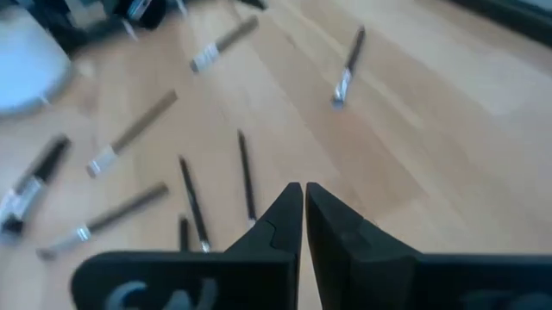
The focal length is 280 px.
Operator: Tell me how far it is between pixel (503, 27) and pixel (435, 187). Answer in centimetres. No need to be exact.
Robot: 22 cm.
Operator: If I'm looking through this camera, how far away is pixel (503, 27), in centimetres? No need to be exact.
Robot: 31 cm.
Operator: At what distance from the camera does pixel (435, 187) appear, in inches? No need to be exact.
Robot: 9 in.
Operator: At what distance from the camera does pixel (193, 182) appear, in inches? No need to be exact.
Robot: 11 in.
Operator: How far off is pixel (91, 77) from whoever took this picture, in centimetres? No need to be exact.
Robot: 46 cm.
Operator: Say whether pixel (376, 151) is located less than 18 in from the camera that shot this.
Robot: Yes.
